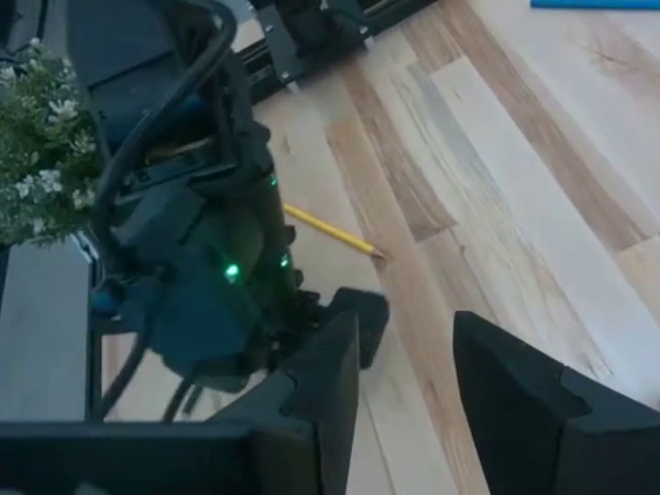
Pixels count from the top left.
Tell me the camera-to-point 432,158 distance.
approximately 43.2 centimeters

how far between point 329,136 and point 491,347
approximately 44.6 centimeters

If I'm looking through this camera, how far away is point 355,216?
approximately 44.1 centimeters

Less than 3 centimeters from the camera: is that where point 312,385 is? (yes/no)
no

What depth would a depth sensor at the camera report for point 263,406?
approximately 6.3 centimeters

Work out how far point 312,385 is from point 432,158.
approximately 39.2 centimeters

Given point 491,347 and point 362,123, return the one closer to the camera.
point 491,347

